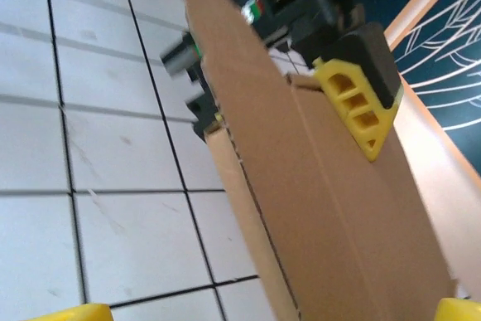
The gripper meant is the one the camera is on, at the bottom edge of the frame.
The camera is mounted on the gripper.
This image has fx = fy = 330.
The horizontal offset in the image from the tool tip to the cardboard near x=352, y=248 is 3.1 cm to the right.
